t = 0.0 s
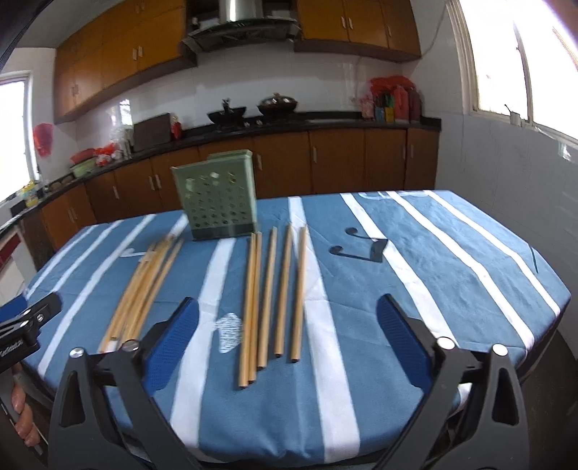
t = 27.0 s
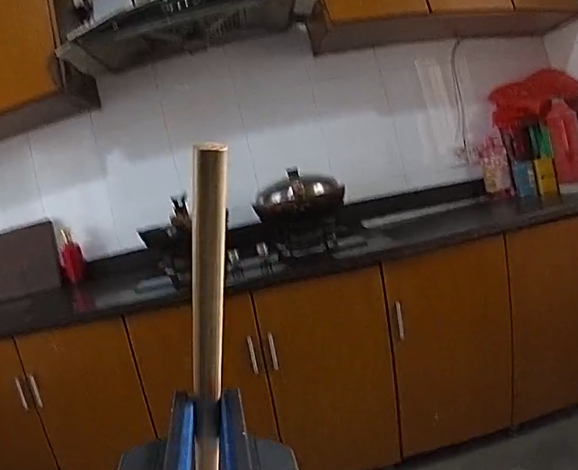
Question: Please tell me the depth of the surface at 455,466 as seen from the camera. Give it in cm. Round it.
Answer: 141

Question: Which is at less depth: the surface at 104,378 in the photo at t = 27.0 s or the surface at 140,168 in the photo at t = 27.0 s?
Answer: surface at 104,378 in the photo at t = 27.0 s

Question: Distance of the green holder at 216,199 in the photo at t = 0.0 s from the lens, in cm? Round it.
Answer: 36

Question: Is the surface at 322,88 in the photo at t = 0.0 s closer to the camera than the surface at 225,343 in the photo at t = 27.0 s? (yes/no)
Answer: No.

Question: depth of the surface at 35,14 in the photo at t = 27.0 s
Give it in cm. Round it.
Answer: 141

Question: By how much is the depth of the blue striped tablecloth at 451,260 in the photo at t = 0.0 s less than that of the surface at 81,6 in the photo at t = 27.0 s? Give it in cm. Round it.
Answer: 140

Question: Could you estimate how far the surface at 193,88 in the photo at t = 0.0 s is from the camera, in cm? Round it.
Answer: 157

